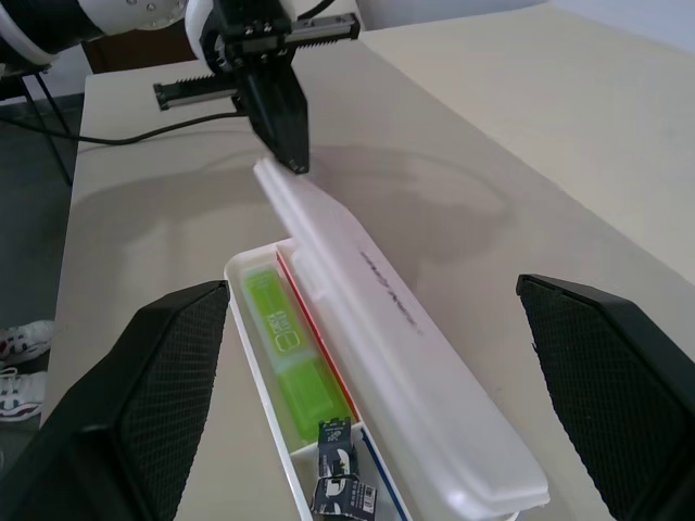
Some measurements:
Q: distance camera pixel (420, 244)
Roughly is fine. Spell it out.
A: Thirty-two centimetres.
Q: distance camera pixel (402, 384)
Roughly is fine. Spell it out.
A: Nineteen centimetres.
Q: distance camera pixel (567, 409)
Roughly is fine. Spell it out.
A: Eight centimetres.
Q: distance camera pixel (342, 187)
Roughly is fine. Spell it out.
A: Thirty-eight centimetres.
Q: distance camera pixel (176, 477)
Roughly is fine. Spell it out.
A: Seven centimetres.
